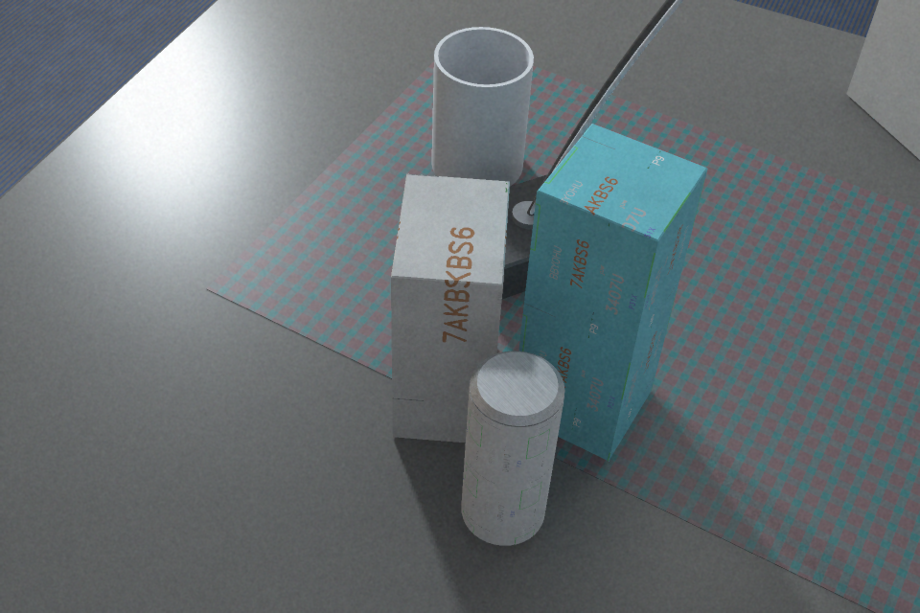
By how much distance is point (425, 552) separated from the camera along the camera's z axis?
2.414 ft

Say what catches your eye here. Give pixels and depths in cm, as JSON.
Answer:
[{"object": "can", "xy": [510, 445], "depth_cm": 65.6}, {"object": "mug", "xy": [481, 112], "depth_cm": 89.2}]

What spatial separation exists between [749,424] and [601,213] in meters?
0.244

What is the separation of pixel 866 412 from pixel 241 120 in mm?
553

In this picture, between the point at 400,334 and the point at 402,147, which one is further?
the point at 402,147

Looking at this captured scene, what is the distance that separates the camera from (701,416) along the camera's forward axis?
2.667ft

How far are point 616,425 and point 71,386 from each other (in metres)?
0.370

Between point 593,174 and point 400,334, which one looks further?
point 400,334

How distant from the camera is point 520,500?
2.291 ft

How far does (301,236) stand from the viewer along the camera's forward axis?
0.915 meters

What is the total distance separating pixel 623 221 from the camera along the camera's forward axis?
0.640 metres

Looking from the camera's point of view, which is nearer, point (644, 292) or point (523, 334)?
point (644, 292)

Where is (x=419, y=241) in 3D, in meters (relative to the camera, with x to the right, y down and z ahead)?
(-0.024, -0.038, 0.694)

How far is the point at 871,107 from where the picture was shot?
40.63 inches

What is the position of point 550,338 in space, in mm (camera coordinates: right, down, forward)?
(56, 20, 732)

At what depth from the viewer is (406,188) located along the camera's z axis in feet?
2.378

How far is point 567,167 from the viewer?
0.668 m

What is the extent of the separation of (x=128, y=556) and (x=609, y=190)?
366mm
